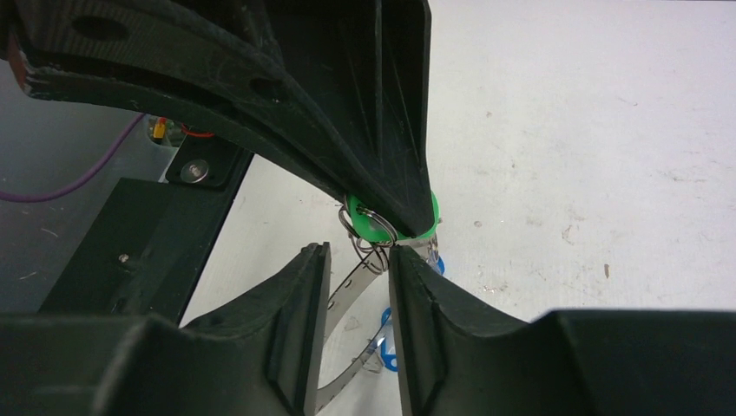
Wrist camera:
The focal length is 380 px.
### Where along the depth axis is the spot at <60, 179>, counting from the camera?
approximately 41.4 cm

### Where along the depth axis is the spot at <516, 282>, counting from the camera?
approximately 31.1 cm

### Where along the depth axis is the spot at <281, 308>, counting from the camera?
approximately 8.3 cm

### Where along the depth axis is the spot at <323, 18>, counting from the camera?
approximately 10.5 cm

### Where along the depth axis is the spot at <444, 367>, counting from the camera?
approximately 6.5 cm

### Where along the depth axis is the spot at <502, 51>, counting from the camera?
approximately 45.7 cm

